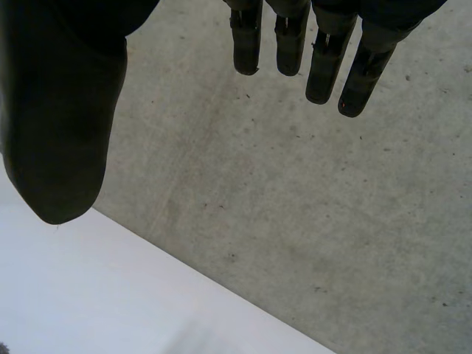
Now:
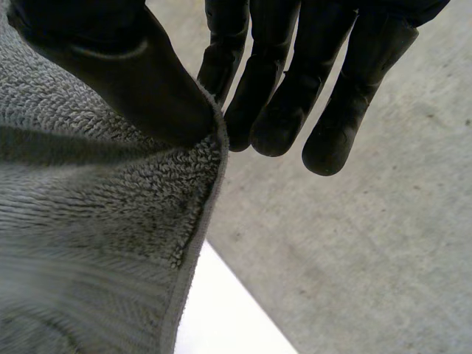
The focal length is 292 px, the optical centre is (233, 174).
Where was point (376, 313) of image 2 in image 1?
[393, 281]
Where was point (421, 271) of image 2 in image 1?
[418, 224]
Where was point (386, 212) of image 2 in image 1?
[368, 181]
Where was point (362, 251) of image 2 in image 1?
[360, 226]
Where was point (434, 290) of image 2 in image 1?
[434, 238]
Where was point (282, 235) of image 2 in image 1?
[278, 239]
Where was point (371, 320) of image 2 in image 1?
[391, 289]
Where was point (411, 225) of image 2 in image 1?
[394, 185]
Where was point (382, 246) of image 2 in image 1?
[376, 215]
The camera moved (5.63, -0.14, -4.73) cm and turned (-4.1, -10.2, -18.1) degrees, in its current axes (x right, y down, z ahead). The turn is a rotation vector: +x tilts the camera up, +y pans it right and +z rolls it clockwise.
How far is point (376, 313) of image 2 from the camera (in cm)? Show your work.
In image 1: (393, 281)
Lens distortion: small
Without the rotation = (393, 281) rotated by (4.1, 10.2, 18.1) degrees = (418, 324)
Parallax in x = 418 − 376 = 42 px
Pixels from centre = 418 − 233 = 185 px
Depth = (focal length × move right − pixels from centre × move ahead) / parallax = (292 × 5.63 − 185 × (-4.73)) / 42 = (1643.96 − (-875.05)) / 42 = 2519.01 / 42 = 60.0 cm
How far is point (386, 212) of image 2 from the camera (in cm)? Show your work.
In image 1: (368, 181)
Lens distortion: small
Without the rotation = (368, 181) rotated by (4.1, 10.2, 18.1) degrees = (429, 215)
Parallax in x = 429 − 386 = 43 px
Pixels from centre = 429 − 233 = 196 px
Depth = (focal length × move right − pixels from centre × move ahead) / parallax = (292 × 5.63 − 196 × (-4.73)) / 43 = (1643.96 − (-927.08)) / 43 = 2571.04 / 43 = 59.8 cm
